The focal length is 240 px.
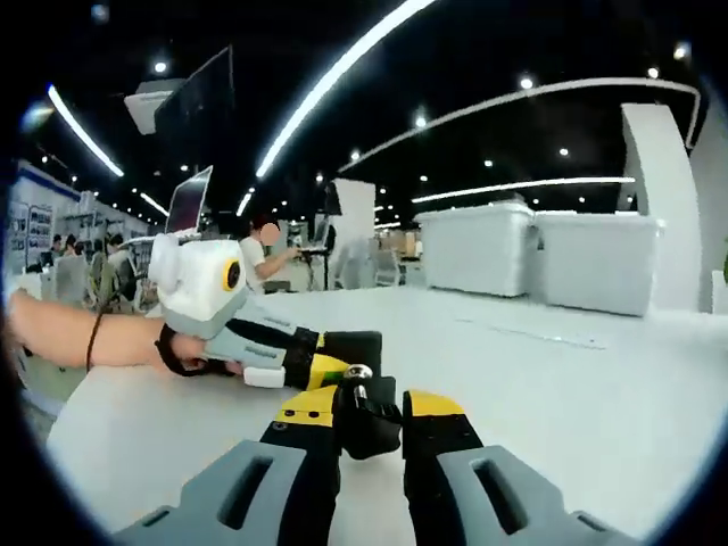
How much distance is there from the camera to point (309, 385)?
0.541ft

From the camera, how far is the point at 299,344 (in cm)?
19.1

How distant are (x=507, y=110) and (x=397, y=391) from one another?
12.487 feet

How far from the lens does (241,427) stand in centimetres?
12.1

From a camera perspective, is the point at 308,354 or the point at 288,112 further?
the point at 288,112

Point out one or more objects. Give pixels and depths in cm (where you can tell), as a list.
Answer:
- person (263,257)
- desk (592,387)
- knob (366,424): 9.4 cm

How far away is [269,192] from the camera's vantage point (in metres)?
4.809

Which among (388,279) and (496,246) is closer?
(496,246)

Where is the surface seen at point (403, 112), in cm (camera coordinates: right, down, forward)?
(40.1, -233.2, 286.5)

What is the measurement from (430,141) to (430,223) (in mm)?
3733

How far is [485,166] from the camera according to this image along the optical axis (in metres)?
4.184

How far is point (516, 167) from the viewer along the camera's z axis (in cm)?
388.8

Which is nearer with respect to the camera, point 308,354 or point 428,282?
point 308,354

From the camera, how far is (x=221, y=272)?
0.144m

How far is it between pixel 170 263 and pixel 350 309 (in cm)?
41.4

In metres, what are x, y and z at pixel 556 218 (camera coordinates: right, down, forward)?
(0.471, -0.144, 0.481)

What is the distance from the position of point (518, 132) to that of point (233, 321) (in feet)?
14.087

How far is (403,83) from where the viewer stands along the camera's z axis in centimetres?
227.2
